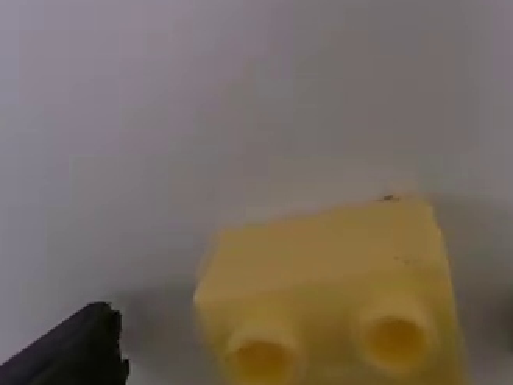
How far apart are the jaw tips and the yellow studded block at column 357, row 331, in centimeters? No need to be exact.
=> About 2 cm
